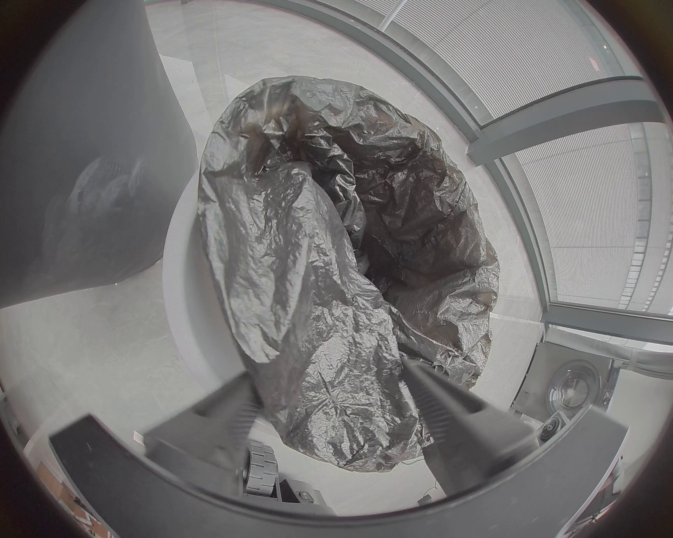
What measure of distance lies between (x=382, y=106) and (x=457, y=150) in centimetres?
62.1

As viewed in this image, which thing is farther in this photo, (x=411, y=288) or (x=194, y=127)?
(x=194, y=127)

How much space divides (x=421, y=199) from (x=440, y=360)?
0.13 metres

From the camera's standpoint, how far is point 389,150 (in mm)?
111

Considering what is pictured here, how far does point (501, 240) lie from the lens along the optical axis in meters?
0.57

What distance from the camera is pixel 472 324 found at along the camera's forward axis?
0.393 ft

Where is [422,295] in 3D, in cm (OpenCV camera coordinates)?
(7.8, 2.3, 15.5)

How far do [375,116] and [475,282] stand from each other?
14.8cm

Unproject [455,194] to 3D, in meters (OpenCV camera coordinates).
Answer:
(0.094, -0.060, 0.123)

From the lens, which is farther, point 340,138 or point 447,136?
point 447,136

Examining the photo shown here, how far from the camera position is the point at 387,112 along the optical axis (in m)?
0.09

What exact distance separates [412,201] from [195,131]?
0.41 m

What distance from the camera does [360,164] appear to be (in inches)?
4.94

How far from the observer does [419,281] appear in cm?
17.6

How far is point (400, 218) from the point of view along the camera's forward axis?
0.563ft

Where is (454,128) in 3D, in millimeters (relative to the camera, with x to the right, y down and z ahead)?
(420, -509, 473)

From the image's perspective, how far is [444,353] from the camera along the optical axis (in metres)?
0.10

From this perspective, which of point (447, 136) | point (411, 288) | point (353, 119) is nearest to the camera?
point (353, 119)

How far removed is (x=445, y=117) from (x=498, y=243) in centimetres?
51.3

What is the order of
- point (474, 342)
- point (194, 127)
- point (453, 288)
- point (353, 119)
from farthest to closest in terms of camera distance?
point (194, 127), point (453, 288), point (474, 342), point (353, 119)

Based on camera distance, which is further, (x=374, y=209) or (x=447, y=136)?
(x=447, y=136)

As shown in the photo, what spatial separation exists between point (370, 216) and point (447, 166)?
93 mm

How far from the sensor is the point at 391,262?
219 millimetres
